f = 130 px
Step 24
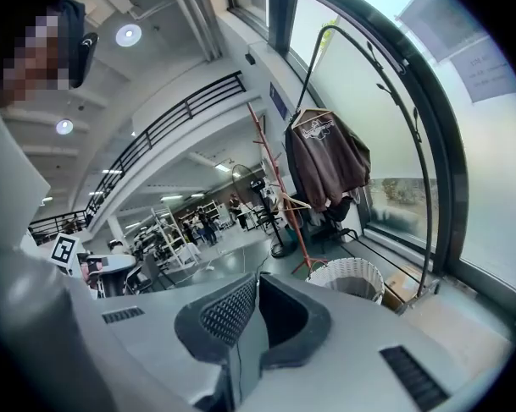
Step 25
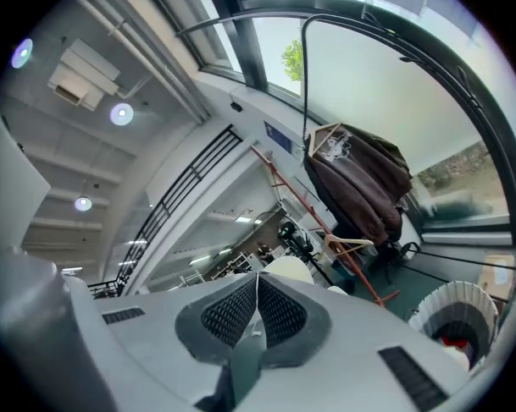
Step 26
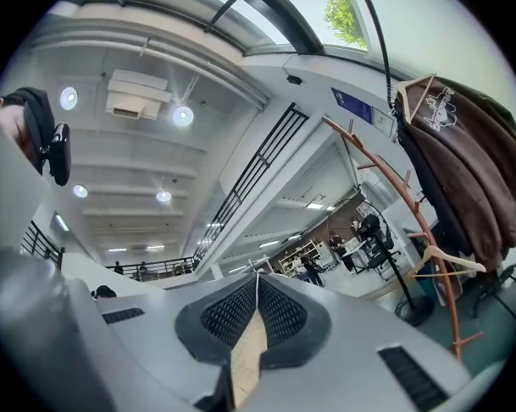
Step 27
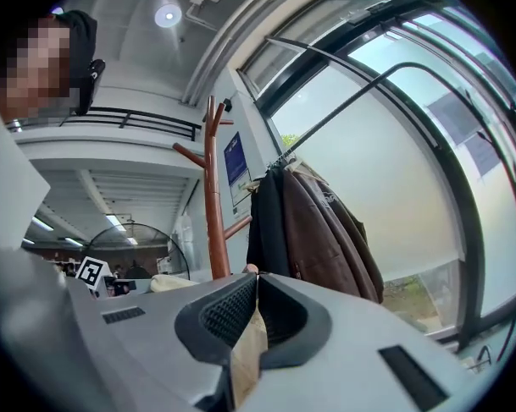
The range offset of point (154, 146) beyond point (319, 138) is 18 inches.
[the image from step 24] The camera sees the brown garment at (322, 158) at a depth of 34 inches.
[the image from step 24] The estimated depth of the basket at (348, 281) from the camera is 24 inches.
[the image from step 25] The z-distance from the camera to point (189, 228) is 100 inches.
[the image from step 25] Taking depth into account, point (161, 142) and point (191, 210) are 106 inches apart.
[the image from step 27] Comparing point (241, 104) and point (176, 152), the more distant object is point (176, 152).
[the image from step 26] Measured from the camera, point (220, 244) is 144 inches away.
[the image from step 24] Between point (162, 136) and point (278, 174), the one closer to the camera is point (278, 174).
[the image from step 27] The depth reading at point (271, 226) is 13 inches.
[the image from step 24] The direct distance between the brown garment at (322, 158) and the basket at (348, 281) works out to 33 inches.
